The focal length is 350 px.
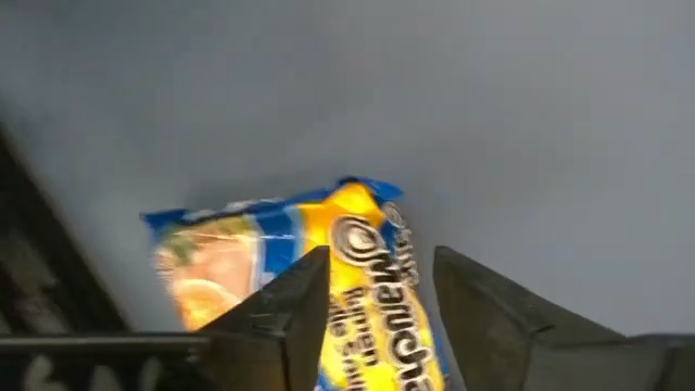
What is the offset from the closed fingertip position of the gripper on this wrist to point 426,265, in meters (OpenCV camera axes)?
(0.025, 0.012, 0.055)

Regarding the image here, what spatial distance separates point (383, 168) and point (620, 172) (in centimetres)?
9.4

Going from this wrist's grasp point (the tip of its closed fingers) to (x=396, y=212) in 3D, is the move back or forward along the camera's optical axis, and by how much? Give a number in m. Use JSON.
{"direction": "forward", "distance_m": 0.037}

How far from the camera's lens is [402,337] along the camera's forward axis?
14.2cm

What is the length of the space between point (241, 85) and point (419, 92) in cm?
7.9

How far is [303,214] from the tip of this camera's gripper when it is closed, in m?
0.038

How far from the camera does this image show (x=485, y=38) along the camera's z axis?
13.4 centimetres

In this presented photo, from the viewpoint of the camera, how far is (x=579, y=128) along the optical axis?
136 millimetres

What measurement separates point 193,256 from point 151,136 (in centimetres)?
6.9

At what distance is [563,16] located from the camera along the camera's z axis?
0.127 metres

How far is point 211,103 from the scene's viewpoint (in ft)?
0.535

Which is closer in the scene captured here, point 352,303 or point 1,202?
point 352,303

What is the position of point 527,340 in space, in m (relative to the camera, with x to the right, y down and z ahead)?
(0.030, 0.024, 0.058)

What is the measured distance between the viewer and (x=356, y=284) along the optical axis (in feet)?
0.445

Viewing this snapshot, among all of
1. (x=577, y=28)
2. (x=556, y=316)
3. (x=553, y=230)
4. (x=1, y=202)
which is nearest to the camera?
(x=556, y=316)

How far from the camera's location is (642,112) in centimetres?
13.1

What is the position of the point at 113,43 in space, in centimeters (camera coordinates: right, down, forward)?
(-11.2, -7.3, 16.4)

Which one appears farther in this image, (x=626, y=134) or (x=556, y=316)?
(x=626, y=134)

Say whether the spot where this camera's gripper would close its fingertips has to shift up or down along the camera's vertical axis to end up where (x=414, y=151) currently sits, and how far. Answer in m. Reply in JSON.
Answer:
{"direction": "up", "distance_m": 0.039}

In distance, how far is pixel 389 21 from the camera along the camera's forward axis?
139 mm

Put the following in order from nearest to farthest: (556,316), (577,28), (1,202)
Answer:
1. (556,316)
2. (577,28)
3. (1,202)

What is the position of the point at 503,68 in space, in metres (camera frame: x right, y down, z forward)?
(0.059, -0.050, 0.136)

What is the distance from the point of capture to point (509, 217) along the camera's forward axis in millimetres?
151

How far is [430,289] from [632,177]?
9.4 cm

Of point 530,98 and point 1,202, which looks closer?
point 530,98

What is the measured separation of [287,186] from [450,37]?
0.095m

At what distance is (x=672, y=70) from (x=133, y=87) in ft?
0.739
